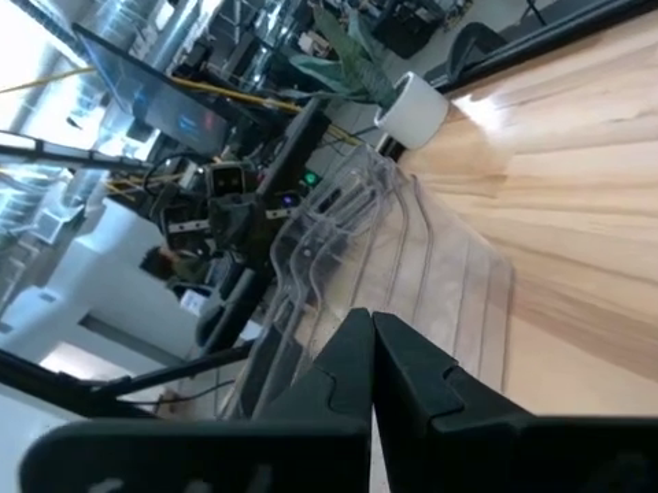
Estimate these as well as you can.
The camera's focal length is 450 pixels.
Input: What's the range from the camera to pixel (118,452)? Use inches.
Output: I'd estimate 1.3 inches.
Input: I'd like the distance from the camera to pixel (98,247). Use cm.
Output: 475.3 centimetres or so.
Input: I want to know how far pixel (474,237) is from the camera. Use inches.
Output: About 13.5 inches.
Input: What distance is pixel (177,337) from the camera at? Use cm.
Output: 496.1 centimetres, roughly.
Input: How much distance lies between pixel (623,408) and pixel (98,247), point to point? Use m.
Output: It comes to 5.241 metres.
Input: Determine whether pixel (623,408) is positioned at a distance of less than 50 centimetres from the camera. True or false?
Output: true
